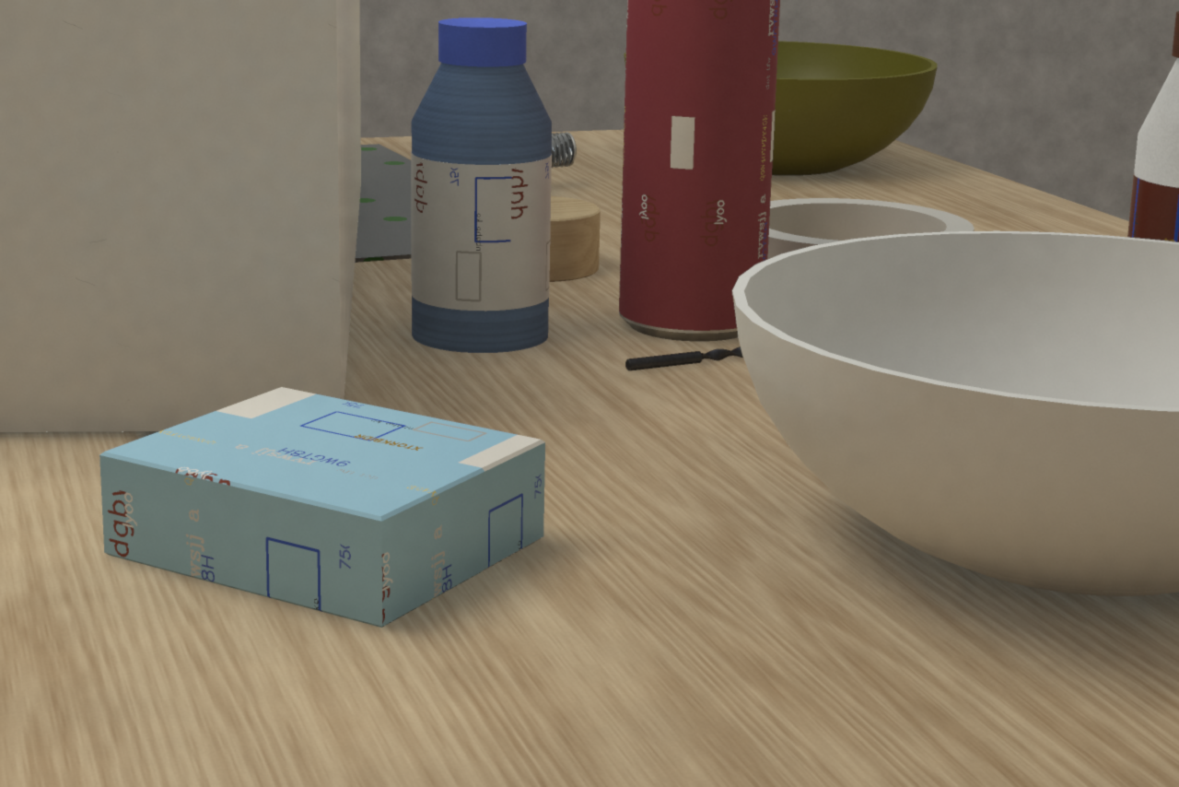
- Is the box at (x=324, y=502) less than 77 centimeters from the camera?
- yes
- how far away is the box at (x=324, y=502) from the bottle at (x=481, y=194)
- Around 23.5 centimeters, point to point.
- From where this photo was taken, how far away is the bottle at (x=481, y=194)?
- Close to 68.2 centimeters.
- Give me the range from the camera to point (x=758, y=75).
- About 69.6 centimeters.
- What is the distance between the camera and point (x=1097, y=496)?
- Approximately 44.1 centimeters.
